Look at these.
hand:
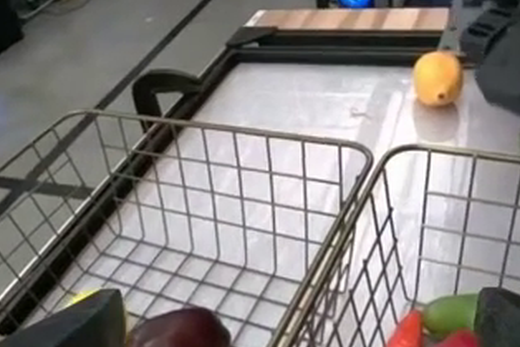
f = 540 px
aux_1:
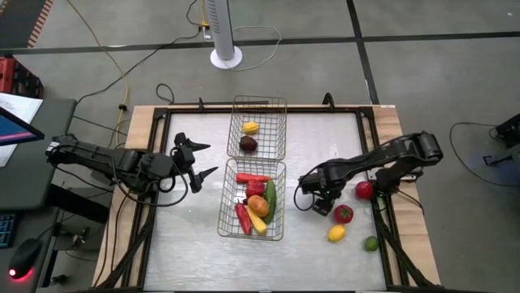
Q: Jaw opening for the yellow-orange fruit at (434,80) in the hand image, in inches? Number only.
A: 2.0
